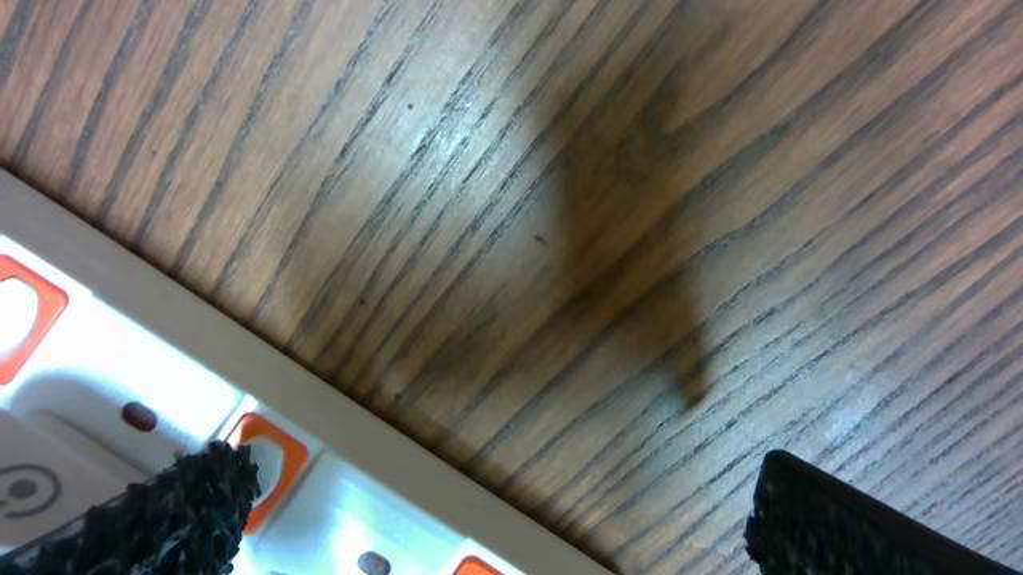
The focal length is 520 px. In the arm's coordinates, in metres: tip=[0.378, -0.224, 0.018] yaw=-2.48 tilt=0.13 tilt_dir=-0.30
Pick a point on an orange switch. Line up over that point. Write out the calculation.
Orange switch: pixel (51, 305)
Going straight down, the gripper lands at: (514, 407)
Gap right in the image: about -0.086 m
Gap up in the image: about 0.028 m
Image right, in the arm's axes = (cos(yaw), sin(yaw)) = (cos(-2.48), sin(-2.48)) = (-0.789, -0.614)
Image up, in the arm's axes = (-sin(yaw), cos(yaw)) = (0.614, -0.789)
Move = gap right * image right + gap up * image up = -0.086 * (-0.789, -0.614) + 0.028 * (0.614, -0.789) = (0.085, 0.031) m
Goal = tip + move = (0.378, -0.224) + (0.085, 0.031) = (0.463, -0.193) m
Length of the move = sqrt(0.085^2 + 0.031^2) = 0.090 m
Already lined up (within 0.02 m)? 0.090 >= 0.02, so no
